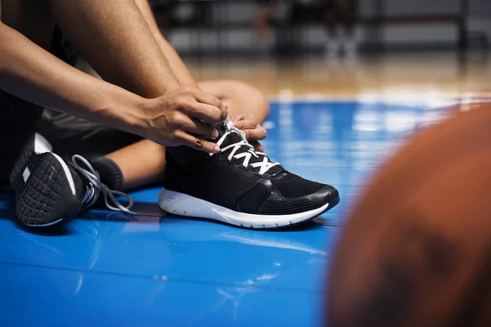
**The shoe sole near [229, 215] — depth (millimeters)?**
Somewhere near 1449 millimeters.

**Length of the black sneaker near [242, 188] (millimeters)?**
Best guess, 273 millimeters.

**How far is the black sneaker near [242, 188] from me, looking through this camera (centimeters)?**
Around 142.6 centimeters.

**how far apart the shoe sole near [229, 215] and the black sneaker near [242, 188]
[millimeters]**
53 millimeters

